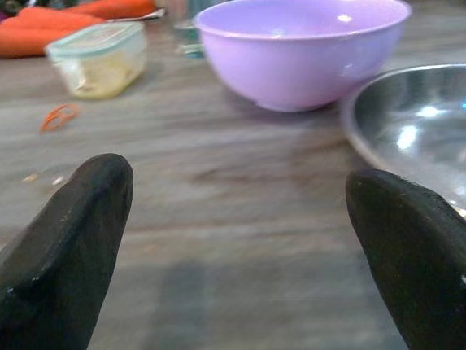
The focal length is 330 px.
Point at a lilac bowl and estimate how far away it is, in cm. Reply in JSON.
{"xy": [302, 45], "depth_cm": 17.3}
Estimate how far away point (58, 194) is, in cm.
7.4
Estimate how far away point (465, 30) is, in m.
0.347
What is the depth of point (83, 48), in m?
0.269
